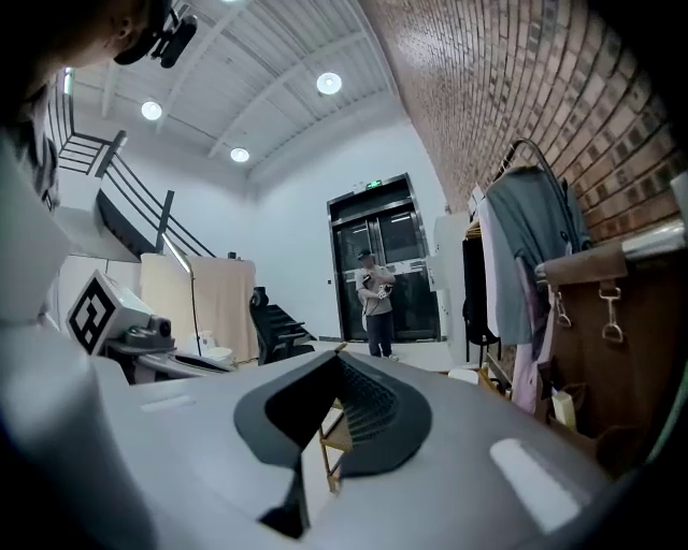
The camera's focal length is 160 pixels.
does pixel (225,279) sit closer to the lens than pixel (438,245) does
Answer: no
What distance separates pixel (302,158) from the camera in feet? Just the number.
Answer: 13.3
Is the camera closer to pixel (261,242) than to pixel (369,293)?
Answer: no
In this photo, does pixel (396,207) lie less than 4 feet from the point the shot was taken from?
Answer: no
How far off is pixel (438,245) from pixel (266,400) in feet? Just the number.
Answer: 8.0
